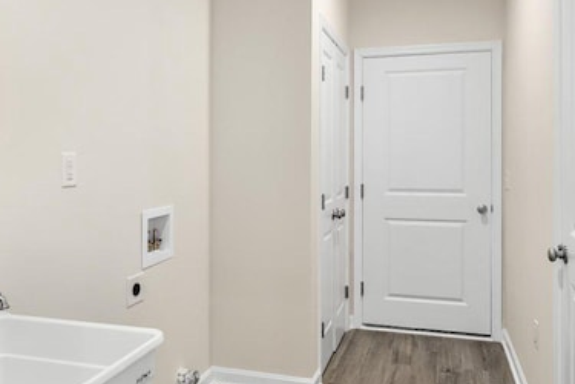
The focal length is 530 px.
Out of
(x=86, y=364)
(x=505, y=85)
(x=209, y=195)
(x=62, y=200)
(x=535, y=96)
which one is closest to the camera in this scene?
(x=86, y=364)

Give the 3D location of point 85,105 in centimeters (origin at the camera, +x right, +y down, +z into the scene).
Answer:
(-75, -32, 195)

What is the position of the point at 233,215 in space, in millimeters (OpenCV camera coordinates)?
(-307, 132, 3041)

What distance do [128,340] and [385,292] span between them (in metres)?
2.98

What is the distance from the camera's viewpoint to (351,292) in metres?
4.22

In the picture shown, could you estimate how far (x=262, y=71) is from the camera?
2948mm

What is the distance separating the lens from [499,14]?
12.5 feet

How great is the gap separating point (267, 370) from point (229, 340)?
275 millimetres

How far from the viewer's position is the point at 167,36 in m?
2.53

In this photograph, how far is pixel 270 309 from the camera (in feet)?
9.91

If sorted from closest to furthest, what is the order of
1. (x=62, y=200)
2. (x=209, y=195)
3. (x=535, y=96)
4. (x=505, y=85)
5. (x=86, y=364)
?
(x=86, y=364), (x=62, y=200), (x=535, y=96), (x=209, y=195), (x=505, y=85)

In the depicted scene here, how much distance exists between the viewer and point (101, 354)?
145cm

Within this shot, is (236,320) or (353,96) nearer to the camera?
(236,320)

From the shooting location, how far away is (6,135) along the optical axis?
1608 millimetres

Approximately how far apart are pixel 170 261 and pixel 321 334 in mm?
1047

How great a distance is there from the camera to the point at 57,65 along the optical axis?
71.0 inches

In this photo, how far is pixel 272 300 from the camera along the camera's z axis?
9.90ft

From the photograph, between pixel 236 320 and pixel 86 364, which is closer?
pixel 86 364

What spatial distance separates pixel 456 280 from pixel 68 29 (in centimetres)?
319

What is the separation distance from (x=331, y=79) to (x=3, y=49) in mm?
2227

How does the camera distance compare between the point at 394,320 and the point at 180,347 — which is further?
the point at 394,320

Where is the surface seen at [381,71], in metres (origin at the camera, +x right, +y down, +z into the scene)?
(0.71, -0.93, 4.05)

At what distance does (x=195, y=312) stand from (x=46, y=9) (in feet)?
5.74
